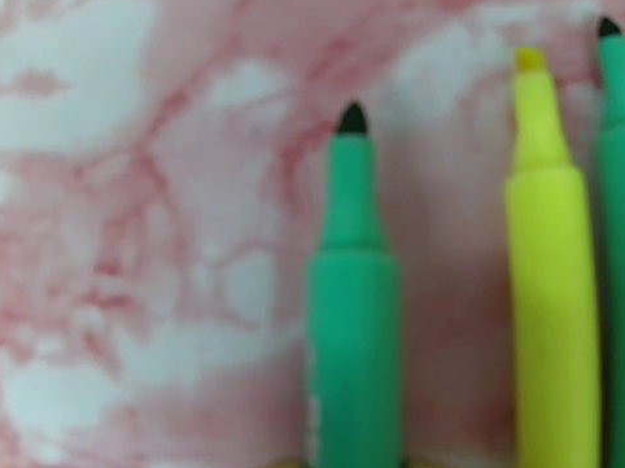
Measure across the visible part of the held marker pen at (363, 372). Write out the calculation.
True span ≈ 1.4 cm
Edges: (307, 372), (401, 372)
Apparent span = 401 - 307 = 94 px
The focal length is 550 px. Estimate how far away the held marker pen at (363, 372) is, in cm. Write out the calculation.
Depth = focal length × true span / apparent span = 550 × 1.4 / 94 = 8.2 cm
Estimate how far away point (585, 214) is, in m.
0.09
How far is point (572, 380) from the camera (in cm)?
8.2
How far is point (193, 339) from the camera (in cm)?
10.3
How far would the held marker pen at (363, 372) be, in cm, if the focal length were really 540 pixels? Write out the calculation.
Depth = focal length × true span / apparent span = 540 × 1.4 / 94 = 8.0 cm
